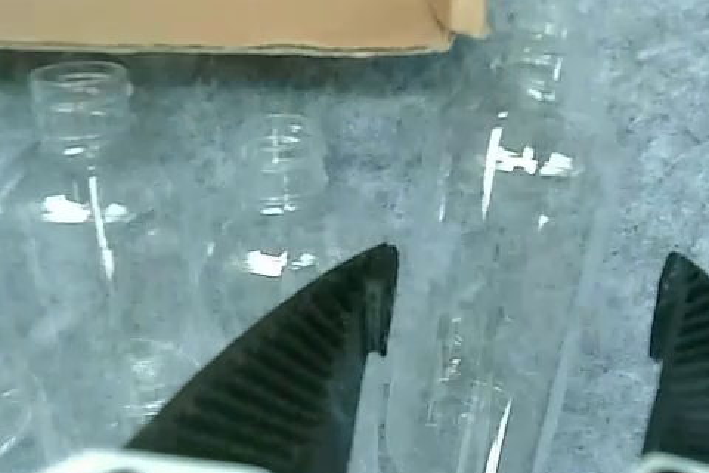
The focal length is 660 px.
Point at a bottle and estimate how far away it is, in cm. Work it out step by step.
Pixel: (482, 362)
Edges: (436, 246), (592, 280)
Size in the image = √((592 − 436)² + (280 − 246)²) = 160 px
Actual size ≈ 4.2 cm
Distance from the camera = focal length × actual size / size in the image = 660 × 4.2 / 160 = 17.3 cm
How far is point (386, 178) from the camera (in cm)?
16.4
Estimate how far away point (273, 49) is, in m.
0.111
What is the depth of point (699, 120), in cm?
15.6
